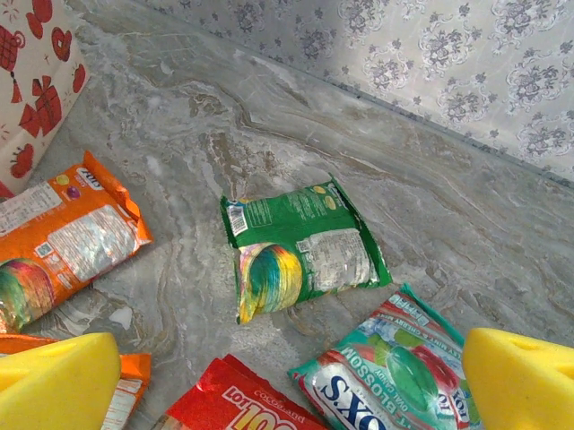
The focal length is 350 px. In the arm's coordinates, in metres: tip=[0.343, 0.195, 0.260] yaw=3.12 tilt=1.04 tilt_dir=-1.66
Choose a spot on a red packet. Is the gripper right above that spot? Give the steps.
Red packet: pixel (231, 399)
Spot straight below the gripper: (264, 413)
Offset right in the picture: about -0.024 m
Offset up in the picture: about 0.009 m
Picture right, in the arm's axes = (cos(yaw), sin(yaw)) = (cos(3.12), sin(3.12)) = (-1.000, 0.022)
Picture up, in the arm's axes = (-sin(yaw), cos(yaw)) = (-0.022, -1.000)
Move = offset right * picture right + offset up * picture up = -0.024 * (-1.000, 0.022) + 0.009 * (-0.022, -1.000) = (0.024, -0.010) m
New position = tip + move = (0.343, 0.195) + (0.024, -0.010) = (0.367, 0.185) m
Length of the move = sqrt(0.024^2 + (-0.010)^2) = 0.026 m
Lined up (within 0.02 m)? 0.026 >= 0.02, so no
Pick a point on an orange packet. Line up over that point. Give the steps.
Orange packet: pixel (74, 224)
Spot straight below the gripper: (264, 413)
Offset right in the picture: about -0.182 m
Offset up in the picture: about 0.159 m
Picture right, in the arm's axes = (cos(yaw), sin(yaw)) = (cos(3.12), sin(3.12)) = (-1.000, 0.022)
Picture up, in the arm's axes = (-sin(yaw), cos(yaw)) = (-0.022, -1.000)
Move = offset right * picture right + offset up * picture up = -0.182 * (-1.000, 0.022) + 0.159 * (-0.022, -1.000) = (0.179, -0.163) m
New position = tip + move = (0.343, 0.195) + (0.179, -0.163) = (0.522, 0.032) m
Length of the move = sqrt(0.179^2 + (-0.163)^2) = 0.242 m
Lined up before moving (within 0.02 m)? 0.242 >= 0.02, so no
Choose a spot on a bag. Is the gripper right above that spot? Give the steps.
Bag: pixel (42, 69)
Spot straight below the gripper: (264, 413)
Offset right in the picture: about -0.247 m
Offset up in the picture: about 0.323 m
Picture right, in the arm's axes = (cos(yaw), sin(yaw)) = (cos(3.12), sin(3.12)) = (-1.000, 0.022)
Picture up, in the arm's axes = (-sin(yaw), cos(yaw)) = (-0.022, -1.000)
Move = offset right * picture right + offset up * picture up = -0.247 * (-1.000, 0.022) + 0.323 * (-0.022, -1.000) = (0.240, -0.328) m
New position = tip + move = (0.343, 0.195) + (0.240, -0.328) = (0.583, -0.133) m
Length of the move = sqrt(0.240^2 + (-0.328)^2) = 0.406 m
Lined up (within 0.02 m)? 0.406 >= 0.02, so no
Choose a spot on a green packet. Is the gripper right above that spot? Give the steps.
Green packet: pixel (306, 245)
Spot straight below the gripper: (264, 413)
Offset right in the picture: about 0.037 m
Offset up in the picture: about 0.139 m
Picture right, in the arm's axes = (cos(yaw), sin(yaw)) = (cos(3.12), sin(3.12)) = (-1.000, 0.022)
Picture up, in the arm's axes = (-sin(yaw), cos(yaw)) = (-0.022, -1.000)
Move = offset right * picture right + offset up * picture up = 0.037 * (-1.000, 0.022) + 0.139 * (-0.022, -1.000) = (-0.040, -0.138) m
New position = tip + move = (0.343, 0.195) + (-0.040, -0.138) = (0.303, 0.057) m
Length of the move = sqrt((-0.040)^2 + (-0.138)^2) = 0.144 m
Lined up (within 0.02 m)? 0.144 >= 0.02, so no
